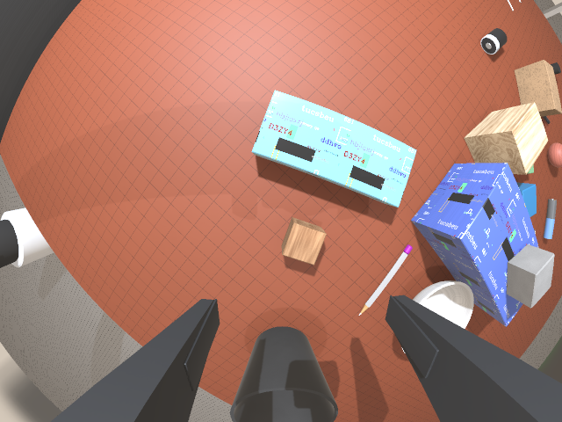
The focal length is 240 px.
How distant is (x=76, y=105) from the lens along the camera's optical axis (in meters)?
0.20

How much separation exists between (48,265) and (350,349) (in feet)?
6.50

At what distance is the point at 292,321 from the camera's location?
23.5 centimetres

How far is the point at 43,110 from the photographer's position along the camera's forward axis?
0.19m

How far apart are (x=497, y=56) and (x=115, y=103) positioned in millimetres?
496

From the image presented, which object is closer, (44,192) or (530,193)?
(530,193)

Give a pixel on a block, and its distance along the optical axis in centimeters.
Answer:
(509,138), 14.3 centimeters

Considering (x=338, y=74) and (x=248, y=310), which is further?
(x=248, y=310)

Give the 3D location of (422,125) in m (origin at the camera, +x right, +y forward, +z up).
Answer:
(0.146, 0.207, 0.088)

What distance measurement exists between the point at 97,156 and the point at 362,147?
0.27 m

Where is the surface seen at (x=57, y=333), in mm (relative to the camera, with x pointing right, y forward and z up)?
(-1907, 1221, -1046)

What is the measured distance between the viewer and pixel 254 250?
8.76 inches

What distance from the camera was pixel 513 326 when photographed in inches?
10.03

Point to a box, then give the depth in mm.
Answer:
(335, 149), 180 mm

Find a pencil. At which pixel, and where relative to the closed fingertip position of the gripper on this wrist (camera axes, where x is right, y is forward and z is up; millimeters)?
(387, 278), offset (99, 133, -27)

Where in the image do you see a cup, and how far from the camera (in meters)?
(283, 370), 0.158 meters

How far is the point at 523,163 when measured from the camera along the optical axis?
14.0 centimetres

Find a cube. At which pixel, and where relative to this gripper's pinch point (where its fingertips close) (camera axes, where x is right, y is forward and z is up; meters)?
(303,241), offset (0.008, 0.102, 0.017)

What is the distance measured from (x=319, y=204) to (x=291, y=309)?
0.11m

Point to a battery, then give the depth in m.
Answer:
(491,43), 0.170 m

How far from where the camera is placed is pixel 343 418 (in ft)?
0.87

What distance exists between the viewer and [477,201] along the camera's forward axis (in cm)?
14.8
